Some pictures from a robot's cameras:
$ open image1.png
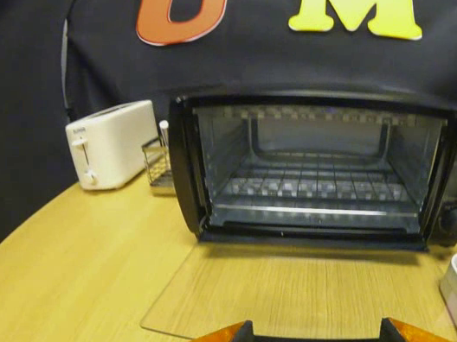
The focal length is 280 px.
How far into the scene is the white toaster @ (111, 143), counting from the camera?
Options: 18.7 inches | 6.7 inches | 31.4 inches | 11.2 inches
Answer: 18.7 inches
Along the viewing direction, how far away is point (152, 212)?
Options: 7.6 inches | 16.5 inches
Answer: 16.5 inches
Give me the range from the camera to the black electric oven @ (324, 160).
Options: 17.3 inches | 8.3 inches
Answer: 17.3 inches
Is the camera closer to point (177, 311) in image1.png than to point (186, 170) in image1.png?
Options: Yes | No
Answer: Yes
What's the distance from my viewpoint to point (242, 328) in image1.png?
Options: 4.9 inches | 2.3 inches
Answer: 4.9 inches
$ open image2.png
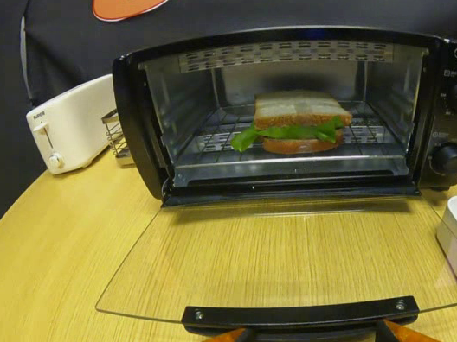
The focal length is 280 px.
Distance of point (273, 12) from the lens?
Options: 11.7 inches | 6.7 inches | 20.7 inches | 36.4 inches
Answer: 20.7 inches
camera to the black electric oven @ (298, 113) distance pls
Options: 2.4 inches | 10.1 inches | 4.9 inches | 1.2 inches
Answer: 10.1 inches
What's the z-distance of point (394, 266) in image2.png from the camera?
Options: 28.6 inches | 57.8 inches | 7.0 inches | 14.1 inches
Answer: 7.0 inches
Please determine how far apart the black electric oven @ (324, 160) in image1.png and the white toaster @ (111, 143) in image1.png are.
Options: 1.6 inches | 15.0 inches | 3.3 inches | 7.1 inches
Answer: 15.0 inches
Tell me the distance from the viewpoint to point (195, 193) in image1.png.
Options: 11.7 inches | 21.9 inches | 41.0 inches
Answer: 11.7 inches
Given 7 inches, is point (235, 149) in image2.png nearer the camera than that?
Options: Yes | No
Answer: No
